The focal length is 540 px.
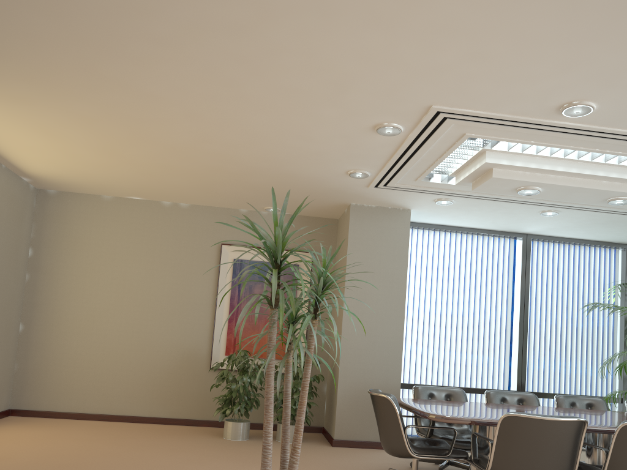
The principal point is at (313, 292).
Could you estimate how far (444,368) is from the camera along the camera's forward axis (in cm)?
760

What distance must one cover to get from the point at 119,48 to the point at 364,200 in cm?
374

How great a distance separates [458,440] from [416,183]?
107 inches

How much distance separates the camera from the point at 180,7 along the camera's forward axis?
9.83 feet

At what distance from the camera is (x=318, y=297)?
2723mm

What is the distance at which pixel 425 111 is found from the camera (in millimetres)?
4065

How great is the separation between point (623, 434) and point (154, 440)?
4692mm

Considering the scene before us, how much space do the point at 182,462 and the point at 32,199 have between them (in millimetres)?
4284

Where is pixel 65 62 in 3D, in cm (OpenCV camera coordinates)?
(-172, -159, 373)

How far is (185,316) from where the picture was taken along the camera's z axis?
7423 millimetres

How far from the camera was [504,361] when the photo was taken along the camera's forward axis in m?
7.78

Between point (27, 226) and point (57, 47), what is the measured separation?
13.9ft

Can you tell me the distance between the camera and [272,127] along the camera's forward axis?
461 cm

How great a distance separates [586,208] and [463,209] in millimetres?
1386

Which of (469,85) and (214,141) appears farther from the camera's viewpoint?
(214,141)

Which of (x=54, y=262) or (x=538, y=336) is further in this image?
(x=538, y=336)

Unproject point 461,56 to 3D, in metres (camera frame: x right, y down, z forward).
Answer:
(0.90, -1.43, 3.28)

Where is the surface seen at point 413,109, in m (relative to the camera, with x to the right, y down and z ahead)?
(0.75, -1.38, 4.05)

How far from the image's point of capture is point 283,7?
293 centimetres

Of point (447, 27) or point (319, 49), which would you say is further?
point (319, 49)

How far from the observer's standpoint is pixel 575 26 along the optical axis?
2899 mm

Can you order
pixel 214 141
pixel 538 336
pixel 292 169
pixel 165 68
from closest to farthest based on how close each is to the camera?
pixel 165 68 < pixel 214 141 < pixel 292 169 < pixel 538 336

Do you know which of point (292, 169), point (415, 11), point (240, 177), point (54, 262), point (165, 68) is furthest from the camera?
point (54, 262)
